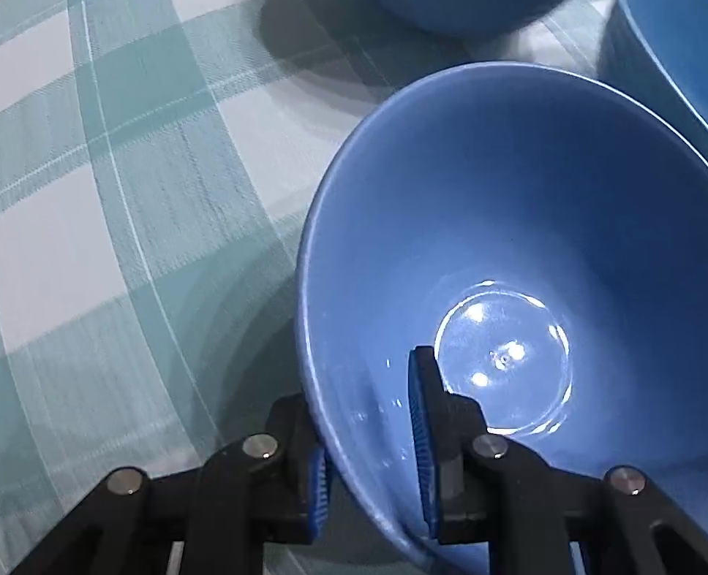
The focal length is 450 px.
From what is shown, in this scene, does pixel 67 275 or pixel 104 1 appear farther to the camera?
pixel 104 1

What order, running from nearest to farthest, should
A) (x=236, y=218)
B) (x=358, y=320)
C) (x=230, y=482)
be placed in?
(x=230, y=482), (x=358, y=320), (x=236, y=218)

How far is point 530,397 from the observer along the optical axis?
0.533 feet

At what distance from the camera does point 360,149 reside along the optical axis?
115 mm

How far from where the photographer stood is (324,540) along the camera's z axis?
166 millimetres

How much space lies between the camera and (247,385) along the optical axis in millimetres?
180

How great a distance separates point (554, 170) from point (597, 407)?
9.6 cm

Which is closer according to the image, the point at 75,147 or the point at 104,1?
the point at 75,147

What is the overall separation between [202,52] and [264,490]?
0.234m

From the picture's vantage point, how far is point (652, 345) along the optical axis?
153 millimetres

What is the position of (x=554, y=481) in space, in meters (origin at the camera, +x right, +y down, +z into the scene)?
(0.034, 0.035, 0.068)

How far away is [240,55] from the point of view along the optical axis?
0.728 feet

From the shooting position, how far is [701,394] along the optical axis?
0.131 metres

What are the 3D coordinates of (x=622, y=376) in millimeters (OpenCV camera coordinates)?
(108, 39, 157)

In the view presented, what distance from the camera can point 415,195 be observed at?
14.2cm

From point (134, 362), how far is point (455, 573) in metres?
0.154

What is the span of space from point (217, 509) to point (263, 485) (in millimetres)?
13

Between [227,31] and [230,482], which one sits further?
[227,31]

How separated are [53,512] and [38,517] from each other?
0.037 ft

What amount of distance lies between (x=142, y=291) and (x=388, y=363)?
11.5 cm

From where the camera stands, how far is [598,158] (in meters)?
0.147

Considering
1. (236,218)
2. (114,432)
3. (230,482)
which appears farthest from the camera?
(236,218)

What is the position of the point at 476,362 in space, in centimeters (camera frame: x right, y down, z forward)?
(4.5, 2.8, 16.1)
